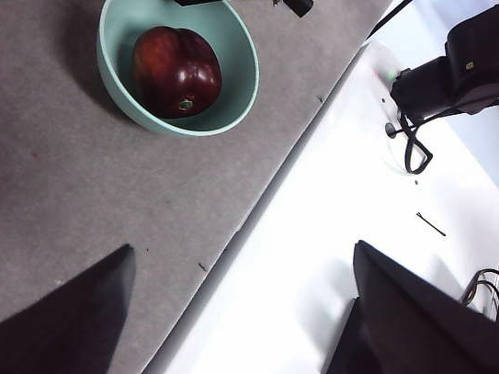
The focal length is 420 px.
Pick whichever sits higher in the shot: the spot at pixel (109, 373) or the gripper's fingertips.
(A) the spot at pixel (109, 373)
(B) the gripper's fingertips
B
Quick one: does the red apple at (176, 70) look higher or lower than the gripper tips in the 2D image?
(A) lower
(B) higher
B
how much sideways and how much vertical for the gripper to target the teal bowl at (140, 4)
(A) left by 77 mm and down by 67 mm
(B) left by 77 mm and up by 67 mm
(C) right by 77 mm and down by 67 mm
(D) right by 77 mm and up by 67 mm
B
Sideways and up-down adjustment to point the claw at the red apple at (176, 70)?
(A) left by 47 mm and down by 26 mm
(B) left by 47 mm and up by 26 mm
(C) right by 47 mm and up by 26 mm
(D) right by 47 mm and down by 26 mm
B
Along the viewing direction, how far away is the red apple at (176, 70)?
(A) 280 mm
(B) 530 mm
A
